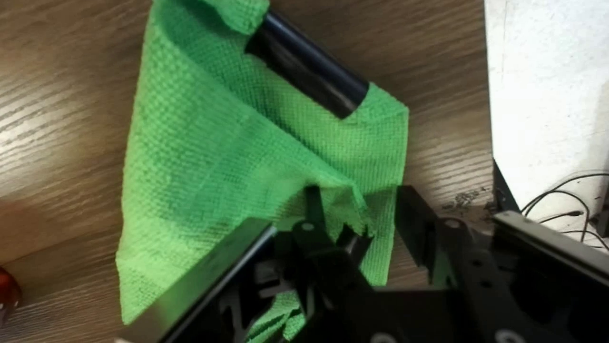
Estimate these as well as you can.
Of the two, the surface at (64, 307) and the surface at (440, 61), which one is farther back?
1: the surface at (64, 307)
2: the surface at (440, 61)
Answer: 1: the surface at (64, 307)
Is the surface at (189, 284) out past 20 cm from the camera?
1: No
2: Yes
Answer: 1: No
How long would a straight line from the surface at (197, 107) to the surface at (343, 47) be?
1: 2 cm
2: 6 cm
3: 1 cm
4: 4 cm
Answer: 2: 6 cm
How far is the surface at (343, 47) from me, looking through this camera?
1: 14 cm
2: 28 cm
Answer: 1: 14 cm
